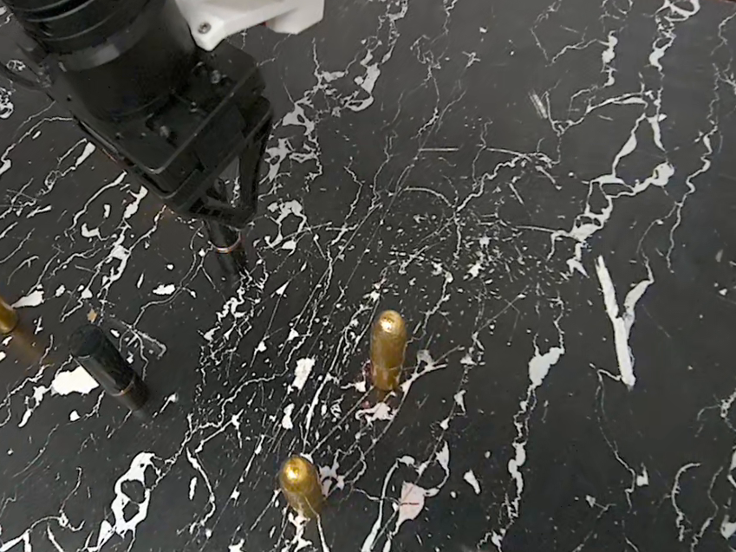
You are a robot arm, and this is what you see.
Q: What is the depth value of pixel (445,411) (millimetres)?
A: 349 millimetres
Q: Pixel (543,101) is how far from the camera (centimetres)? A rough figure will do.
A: 46 centimetres
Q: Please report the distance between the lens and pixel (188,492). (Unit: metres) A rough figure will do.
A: 0.32 metres
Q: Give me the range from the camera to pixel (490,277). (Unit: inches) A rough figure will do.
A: 15 inches
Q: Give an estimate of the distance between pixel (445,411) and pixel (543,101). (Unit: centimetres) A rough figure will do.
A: 24 centimetres
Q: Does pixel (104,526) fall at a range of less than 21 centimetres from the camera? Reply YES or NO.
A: NO
